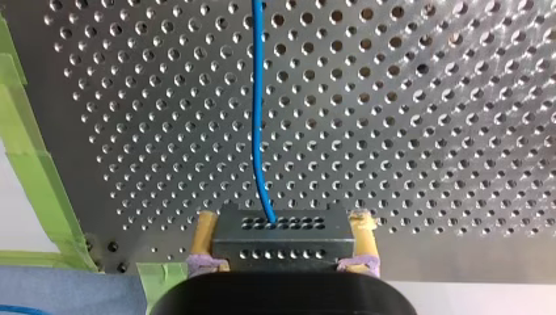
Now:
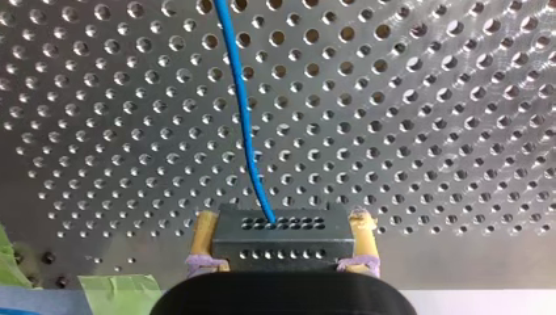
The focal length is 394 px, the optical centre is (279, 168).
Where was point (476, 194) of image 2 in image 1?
[474, 201]
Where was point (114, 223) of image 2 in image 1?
[171, 219]
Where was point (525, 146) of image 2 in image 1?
[514, 162]
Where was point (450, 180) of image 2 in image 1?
[451, 188]
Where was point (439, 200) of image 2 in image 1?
[442, 205]
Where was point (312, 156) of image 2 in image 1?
[335, 167]
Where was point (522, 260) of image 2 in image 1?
[516, 259]
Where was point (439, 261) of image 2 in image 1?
[443, 258]
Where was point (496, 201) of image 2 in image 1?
[491, 207]
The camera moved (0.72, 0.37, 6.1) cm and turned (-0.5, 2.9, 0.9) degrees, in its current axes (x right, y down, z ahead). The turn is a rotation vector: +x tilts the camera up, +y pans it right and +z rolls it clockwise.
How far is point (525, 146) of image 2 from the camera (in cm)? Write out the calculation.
In image 1: (514, 162)
Lens distortion: small
Without the rotation = (514, 162) rotated by (0.5, -2.9, -0.9) degrees = (488, 155)
Disparity in x = 488 - 525 = -37 px
Pixels from centre = 488 - 279 = 209 px
Depth = (focal length * move right - pixels from centre * move ahead) / disparity = (394 * 0.72 - 209 * 6.1) / (-37) = (283.68 - 1274.9) / (-37) = -991.22 / (-37) = 26.8 cm
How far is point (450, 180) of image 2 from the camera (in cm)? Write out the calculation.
In image 1: (451, 188)
Lens distortion: small
Without the rotation = (451, 188) rotated by (0.5, -2.9, -0.9) degrees = (428, 182)
Disparity in x = 428 - 450 = -22 px
Pixels from centre = 428 - 279 = 149 px
Depth = (focal length * move right - pixels from centre * move ahead) / disparity = (394 * 0.72 - 149 * 6.1) / (-22) = (283.68 - 908.9) / (-22) = -625.22 / (-22) = 28.4 cm
